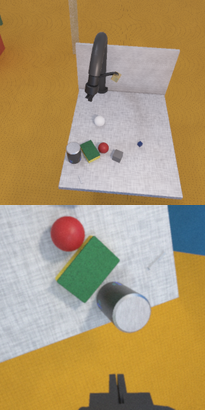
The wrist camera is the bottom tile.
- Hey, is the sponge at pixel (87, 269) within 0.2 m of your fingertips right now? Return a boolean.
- False
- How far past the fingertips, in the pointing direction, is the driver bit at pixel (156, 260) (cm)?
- 38.9 cm.
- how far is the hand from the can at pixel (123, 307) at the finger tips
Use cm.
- 26.2 cm.
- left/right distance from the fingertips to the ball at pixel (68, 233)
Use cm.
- Left by 6.2 cm.
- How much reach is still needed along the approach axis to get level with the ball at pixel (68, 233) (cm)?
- 27.8 cm.
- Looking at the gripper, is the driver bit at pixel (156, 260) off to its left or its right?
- Right.
